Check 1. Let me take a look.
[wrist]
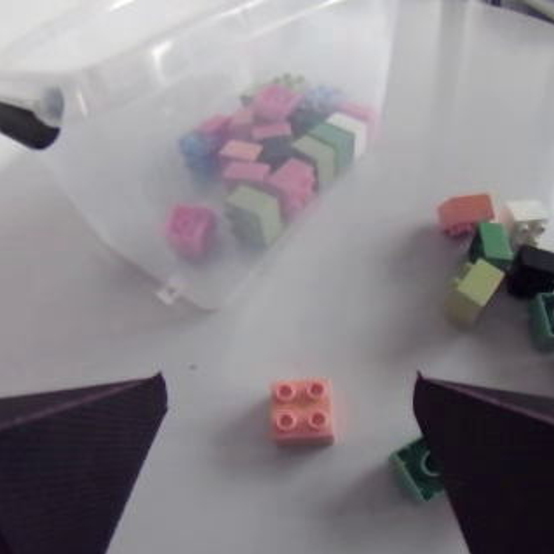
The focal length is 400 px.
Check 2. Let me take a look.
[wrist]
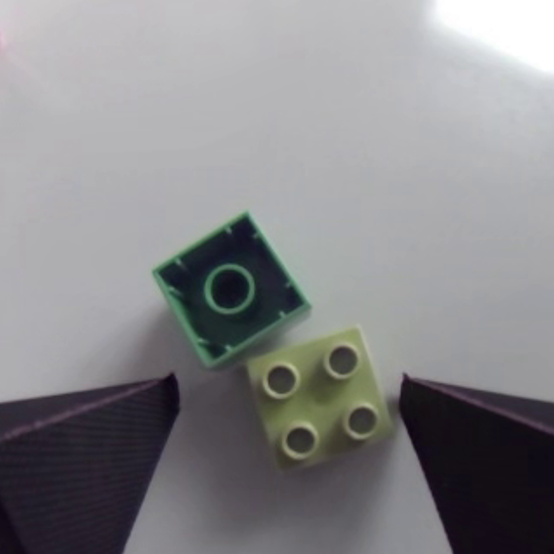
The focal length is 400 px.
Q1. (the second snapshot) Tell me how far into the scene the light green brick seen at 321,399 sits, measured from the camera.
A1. 9.6 centimetres.

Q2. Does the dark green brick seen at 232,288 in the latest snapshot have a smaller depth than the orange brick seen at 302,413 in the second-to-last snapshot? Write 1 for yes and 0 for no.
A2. 1

